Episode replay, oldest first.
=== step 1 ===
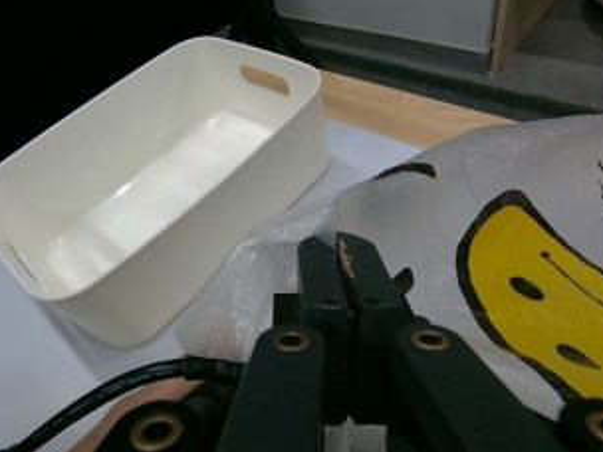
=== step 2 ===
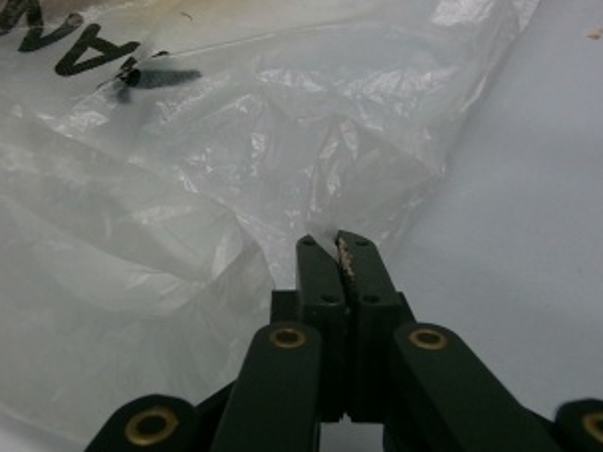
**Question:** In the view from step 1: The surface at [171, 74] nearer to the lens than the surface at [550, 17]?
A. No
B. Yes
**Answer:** B

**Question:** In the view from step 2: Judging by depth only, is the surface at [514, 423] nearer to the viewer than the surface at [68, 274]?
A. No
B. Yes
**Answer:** B

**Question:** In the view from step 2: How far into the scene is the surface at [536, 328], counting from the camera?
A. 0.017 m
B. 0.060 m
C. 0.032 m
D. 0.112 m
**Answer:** D

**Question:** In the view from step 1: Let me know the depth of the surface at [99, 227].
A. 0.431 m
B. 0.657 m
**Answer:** A

